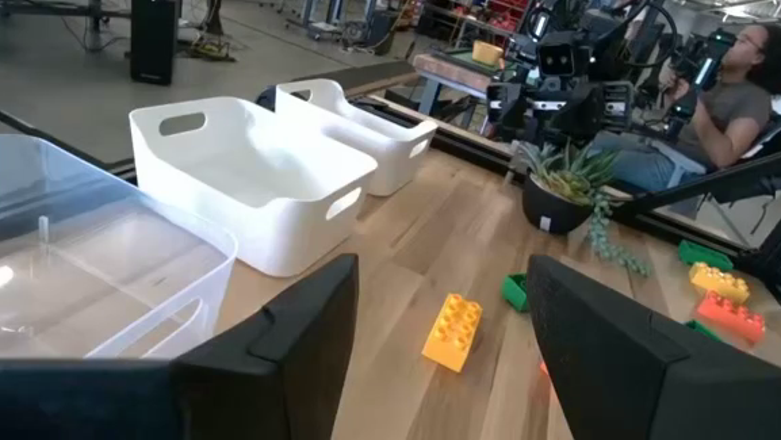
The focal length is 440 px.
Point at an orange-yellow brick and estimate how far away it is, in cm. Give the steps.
Location: (454, 331)
Edge pixels: (434, 322), (471, 339)
Apparent size = √((471 - 434)² + (339 - 322)²) = 41 px
Real size ≈ 3.0 cm
Depth = focal length · real size / apparent size = 440 · 3.0 / 41 = 32.2 cm
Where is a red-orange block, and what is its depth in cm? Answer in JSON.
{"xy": [727, 313], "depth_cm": 50.2}
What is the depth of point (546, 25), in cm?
57.1
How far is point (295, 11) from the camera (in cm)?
491.9
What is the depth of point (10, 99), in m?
2.518
